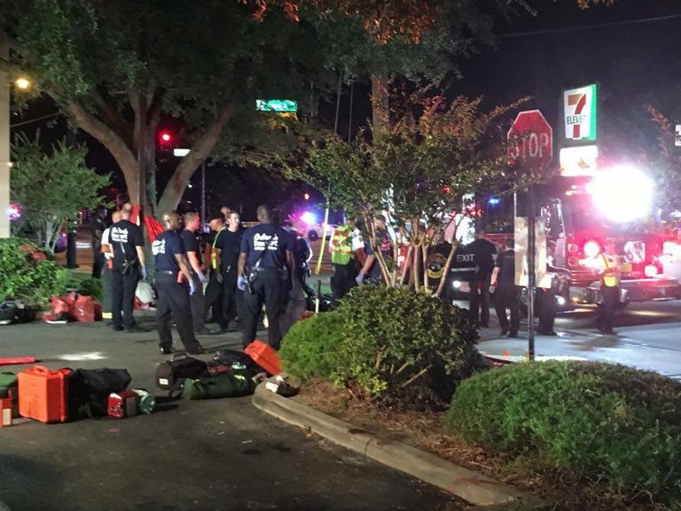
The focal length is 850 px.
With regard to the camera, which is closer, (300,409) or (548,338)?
(300,409)

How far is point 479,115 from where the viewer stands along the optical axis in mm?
9490

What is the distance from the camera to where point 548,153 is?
8.49 metres

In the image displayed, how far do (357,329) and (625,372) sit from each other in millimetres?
2228

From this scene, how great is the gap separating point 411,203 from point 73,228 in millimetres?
19269

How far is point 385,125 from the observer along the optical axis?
847 centimetres

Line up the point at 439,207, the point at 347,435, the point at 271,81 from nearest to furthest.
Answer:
1. the point at 347,435
2. the point at 439,207
3. the point at 271,81

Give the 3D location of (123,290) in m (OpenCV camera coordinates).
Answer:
(-3.14, 0.50, 12.38)

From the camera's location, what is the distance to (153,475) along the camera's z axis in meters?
5.96

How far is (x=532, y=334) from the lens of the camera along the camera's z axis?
872cm

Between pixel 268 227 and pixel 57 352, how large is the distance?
3161 millimetres

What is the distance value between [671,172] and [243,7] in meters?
10.4

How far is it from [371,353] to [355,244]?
5.57 metres

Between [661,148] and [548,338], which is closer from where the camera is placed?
[661,148]

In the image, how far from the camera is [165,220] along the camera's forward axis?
10521mm

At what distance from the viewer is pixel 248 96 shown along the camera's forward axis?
16.4 metres

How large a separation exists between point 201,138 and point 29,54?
419 centimetres

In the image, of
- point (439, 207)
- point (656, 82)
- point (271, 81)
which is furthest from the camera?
point (656, 82)

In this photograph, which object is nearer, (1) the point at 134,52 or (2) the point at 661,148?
(2) the point at 661,148

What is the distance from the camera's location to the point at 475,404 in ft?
20.3

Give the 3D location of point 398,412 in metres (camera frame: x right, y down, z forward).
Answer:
(0.49, 1.32, 7.17)

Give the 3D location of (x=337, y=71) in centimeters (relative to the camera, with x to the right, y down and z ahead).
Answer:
(-7, -414, 1916)

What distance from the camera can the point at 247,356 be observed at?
9.04m
